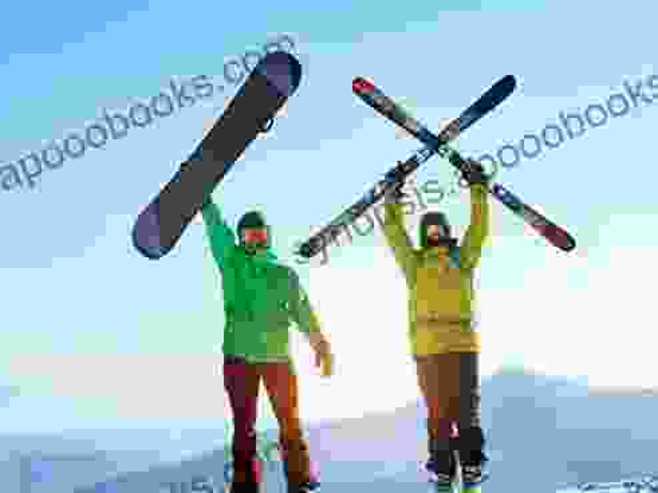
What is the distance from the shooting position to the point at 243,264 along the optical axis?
9098 mm

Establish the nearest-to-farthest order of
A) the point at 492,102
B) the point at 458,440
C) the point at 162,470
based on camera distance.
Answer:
the point at 458,440 → the point at 492,102 → the point at 162,470

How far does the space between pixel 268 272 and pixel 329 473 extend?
73.0 metres

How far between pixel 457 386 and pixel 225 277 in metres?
2.40

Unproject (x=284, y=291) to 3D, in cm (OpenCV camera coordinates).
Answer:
(-43, 43, 920)

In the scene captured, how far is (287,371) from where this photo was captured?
9.04 m

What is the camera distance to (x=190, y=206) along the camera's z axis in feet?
30.2

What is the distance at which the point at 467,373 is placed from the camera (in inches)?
351

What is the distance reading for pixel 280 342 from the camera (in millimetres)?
9082

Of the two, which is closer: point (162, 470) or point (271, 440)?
point (271, 440)

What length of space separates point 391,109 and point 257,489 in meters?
4.50

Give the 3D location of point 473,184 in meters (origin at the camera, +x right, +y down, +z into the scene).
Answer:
(1.42, -0.61, 9.46)

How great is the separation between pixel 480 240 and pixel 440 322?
2.94 ft

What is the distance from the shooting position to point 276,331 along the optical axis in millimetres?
9081

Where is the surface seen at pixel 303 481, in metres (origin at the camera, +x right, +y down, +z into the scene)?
(-0.24, 2.18, 8.84)

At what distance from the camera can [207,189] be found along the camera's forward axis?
9208mm

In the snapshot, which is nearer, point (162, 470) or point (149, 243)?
point (149, 243)

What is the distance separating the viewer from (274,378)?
8963 millimetres

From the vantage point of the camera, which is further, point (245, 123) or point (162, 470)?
point (162, 470)

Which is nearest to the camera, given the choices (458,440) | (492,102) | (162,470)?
(458,440)

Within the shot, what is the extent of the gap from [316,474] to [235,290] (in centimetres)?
191

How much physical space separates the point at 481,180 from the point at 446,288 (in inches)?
47.2

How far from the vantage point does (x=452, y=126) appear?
34.6 feet
